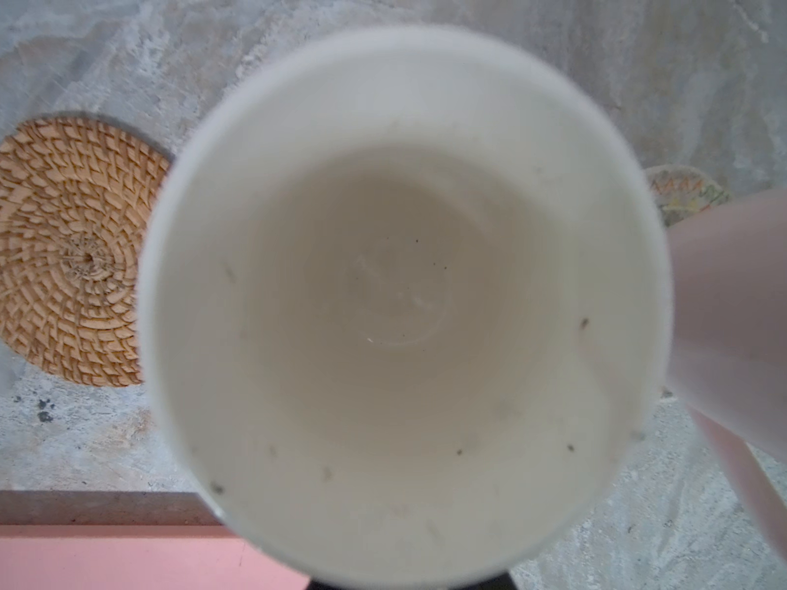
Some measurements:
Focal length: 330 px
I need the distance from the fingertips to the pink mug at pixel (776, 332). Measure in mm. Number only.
100
